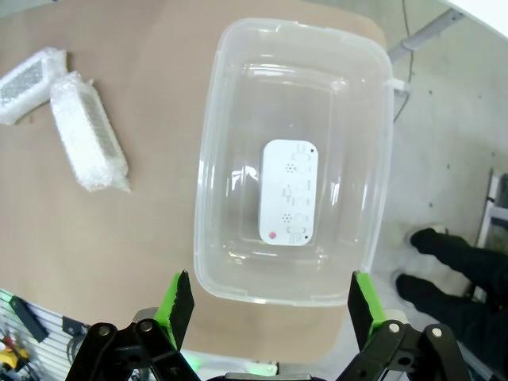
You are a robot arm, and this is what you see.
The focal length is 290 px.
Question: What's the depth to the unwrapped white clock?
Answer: Looks like 0.361 meters.

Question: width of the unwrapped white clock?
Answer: I'd say 0.071 meters.

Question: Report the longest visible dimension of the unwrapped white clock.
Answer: About 0.133 meters.

